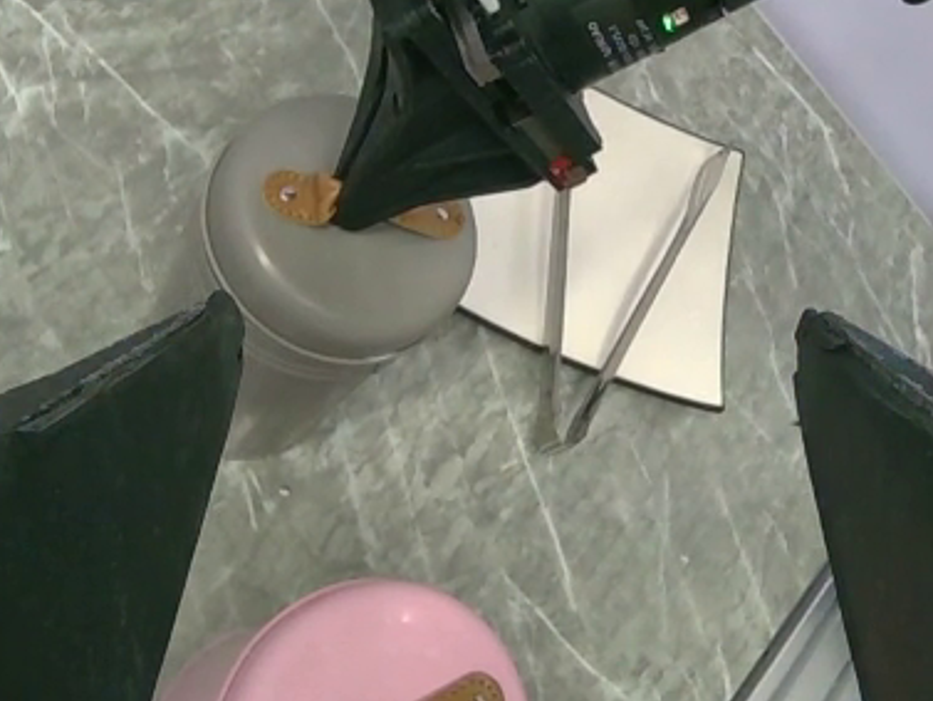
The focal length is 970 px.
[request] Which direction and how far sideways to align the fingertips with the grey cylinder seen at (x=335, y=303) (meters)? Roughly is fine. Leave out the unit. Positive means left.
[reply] 0.07
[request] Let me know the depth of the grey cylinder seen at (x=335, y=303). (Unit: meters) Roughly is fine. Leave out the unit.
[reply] 0.35
